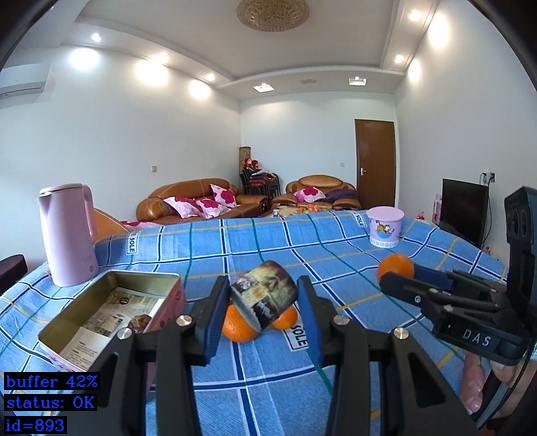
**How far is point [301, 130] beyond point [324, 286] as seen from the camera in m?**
3.70 m

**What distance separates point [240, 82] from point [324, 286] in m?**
4.23 m

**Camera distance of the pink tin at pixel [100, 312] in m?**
0.23 m

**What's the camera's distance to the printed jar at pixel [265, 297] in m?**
0.10 m

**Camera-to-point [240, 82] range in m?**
3.27 m

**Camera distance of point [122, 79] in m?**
1.63 m

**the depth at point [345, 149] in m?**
3.82 m

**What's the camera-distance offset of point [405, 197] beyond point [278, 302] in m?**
3.30 m

